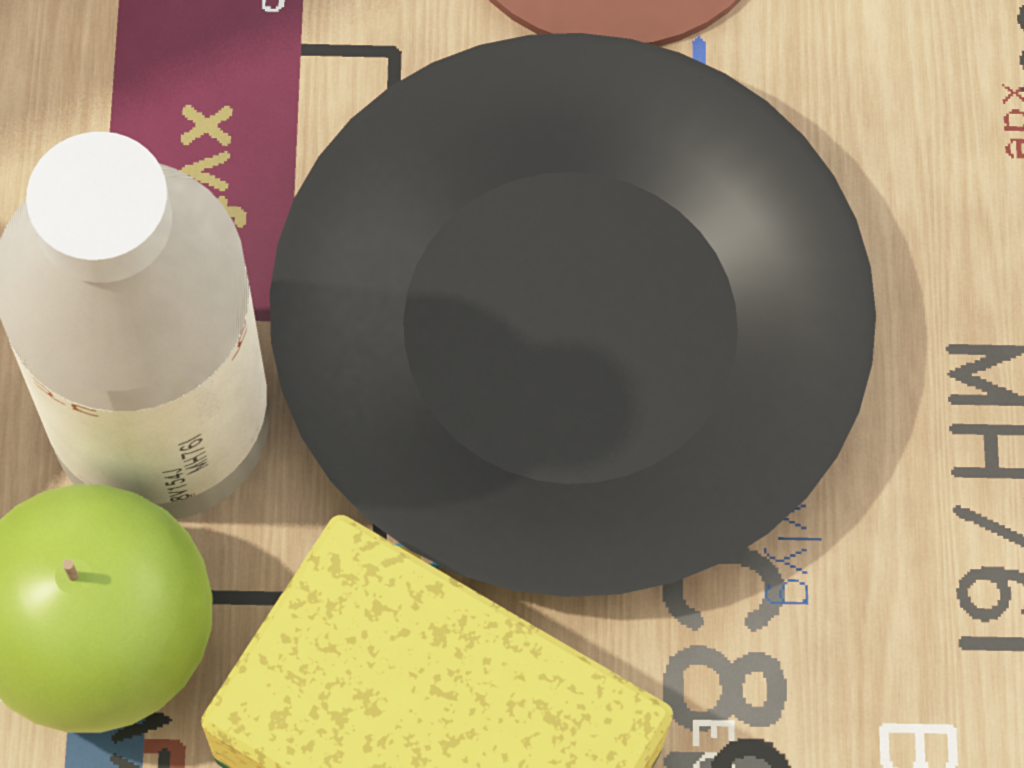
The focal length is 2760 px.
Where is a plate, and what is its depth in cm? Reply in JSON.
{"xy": [572, 314], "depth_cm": 73.5}
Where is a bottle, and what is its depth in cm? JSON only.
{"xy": [135, 325], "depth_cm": 61.3}
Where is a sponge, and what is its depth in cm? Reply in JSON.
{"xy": [417, 677], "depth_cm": 66.2}
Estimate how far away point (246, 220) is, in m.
0.75
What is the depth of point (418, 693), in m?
0.66
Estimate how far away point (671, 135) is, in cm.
74.6
